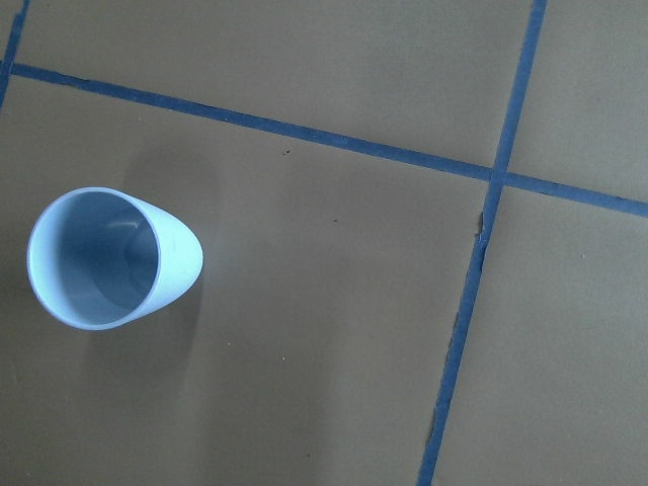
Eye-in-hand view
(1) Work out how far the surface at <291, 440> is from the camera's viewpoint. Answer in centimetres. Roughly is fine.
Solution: 35 cm
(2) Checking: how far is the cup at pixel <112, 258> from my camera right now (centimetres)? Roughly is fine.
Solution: 34 cm
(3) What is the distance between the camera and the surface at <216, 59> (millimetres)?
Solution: 367 mm
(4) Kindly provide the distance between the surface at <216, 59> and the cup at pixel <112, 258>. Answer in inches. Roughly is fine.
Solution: 7 in
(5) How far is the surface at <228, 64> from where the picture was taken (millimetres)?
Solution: 366 mm
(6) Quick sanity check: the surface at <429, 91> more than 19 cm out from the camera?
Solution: Yep
